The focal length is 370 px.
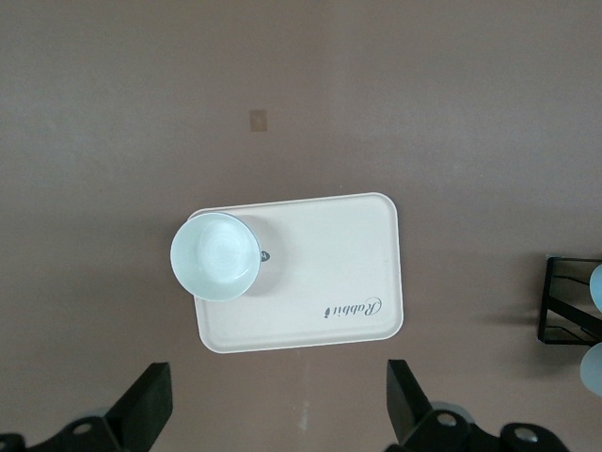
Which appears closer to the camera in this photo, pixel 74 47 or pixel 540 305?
pixel 74 47

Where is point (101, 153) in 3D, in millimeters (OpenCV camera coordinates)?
(-293, -110, 523)

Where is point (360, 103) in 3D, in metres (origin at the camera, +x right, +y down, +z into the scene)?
(0.079, -0.177, 0.507)

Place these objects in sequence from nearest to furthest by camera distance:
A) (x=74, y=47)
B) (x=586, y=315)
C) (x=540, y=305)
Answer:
(x=586, y=315) < (x=74, y=47) < (x=540, y=305)

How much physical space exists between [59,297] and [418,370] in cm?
56.2

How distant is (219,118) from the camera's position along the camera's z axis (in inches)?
20.20

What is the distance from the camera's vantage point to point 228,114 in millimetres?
512

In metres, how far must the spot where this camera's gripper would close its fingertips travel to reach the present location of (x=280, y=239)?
0.37

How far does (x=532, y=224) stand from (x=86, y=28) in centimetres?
69.0

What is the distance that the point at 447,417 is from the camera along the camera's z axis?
0.341ft

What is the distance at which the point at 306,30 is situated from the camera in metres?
0.49

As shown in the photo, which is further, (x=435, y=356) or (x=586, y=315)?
(x=435, y=356)

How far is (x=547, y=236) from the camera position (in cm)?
52.9

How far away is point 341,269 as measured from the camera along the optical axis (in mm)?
538

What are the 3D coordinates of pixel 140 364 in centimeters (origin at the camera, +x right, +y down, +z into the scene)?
(-25.5, 21.1, 56.6)

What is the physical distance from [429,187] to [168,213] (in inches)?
14.94

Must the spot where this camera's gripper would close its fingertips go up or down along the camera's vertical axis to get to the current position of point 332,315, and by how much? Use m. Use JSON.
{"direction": "down", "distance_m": 0.067}

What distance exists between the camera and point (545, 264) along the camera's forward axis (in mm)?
535

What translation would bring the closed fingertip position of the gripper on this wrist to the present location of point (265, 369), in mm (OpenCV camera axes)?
(-49, 154, 400)

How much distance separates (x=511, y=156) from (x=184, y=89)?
470mm

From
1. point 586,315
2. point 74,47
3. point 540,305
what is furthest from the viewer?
point 540,305

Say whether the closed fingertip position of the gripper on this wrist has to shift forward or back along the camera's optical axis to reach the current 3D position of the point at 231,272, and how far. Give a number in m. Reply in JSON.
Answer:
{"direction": "forward", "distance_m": 0.360}

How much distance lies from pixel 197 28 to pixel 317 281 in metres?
0.39

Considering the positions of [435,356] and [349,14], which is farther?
[435,356]

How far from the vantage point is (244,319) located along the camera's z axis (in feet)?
1.81

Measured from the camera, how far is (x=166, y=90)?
50.9 centimetres

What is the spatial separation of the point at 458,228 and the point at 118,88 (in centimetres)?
52.6
